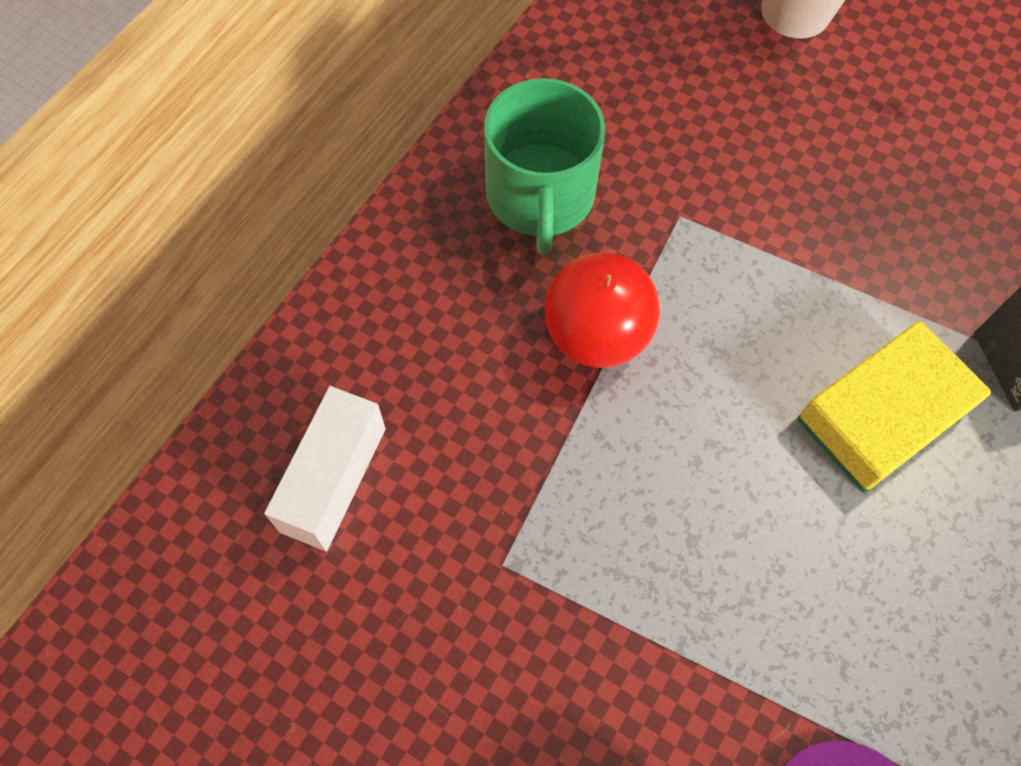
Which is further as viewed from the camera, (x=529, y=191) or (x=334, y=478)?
(x=529, y=191)

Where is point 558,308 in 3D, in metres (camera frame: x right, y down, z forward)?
(0.032, -0.049, 0.631)

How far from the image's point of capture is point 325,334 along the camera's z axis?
68.7 cm

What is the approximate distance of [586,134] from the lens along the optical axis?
0.710 metres

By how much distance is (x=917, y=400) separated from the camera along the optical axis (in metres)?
0.632

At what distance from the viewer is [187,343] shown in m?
0.904

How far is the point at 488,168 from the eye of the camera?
2.256 feet

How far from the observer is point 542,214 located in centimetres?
65.3

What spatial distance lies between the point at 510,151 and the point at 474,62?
447 mm

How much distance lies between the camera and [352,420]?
2.008 ft

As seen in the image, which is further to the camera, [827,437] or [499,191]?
[499,191]

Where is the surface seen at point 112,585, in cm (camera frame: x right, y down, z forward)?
(-25.4, 12.9, 61.4)

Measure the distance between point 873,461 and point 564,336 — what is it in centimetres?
21.3

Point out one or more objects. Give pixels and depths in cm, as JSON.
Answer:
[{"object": "sponge", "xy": [892, 405], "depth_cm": 63.0}]

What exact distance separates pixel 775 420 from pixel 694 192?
0.192 meters

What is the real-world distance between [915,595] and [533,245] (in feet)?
1.165

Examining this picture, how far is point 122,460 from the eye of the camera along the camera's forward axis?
909mm
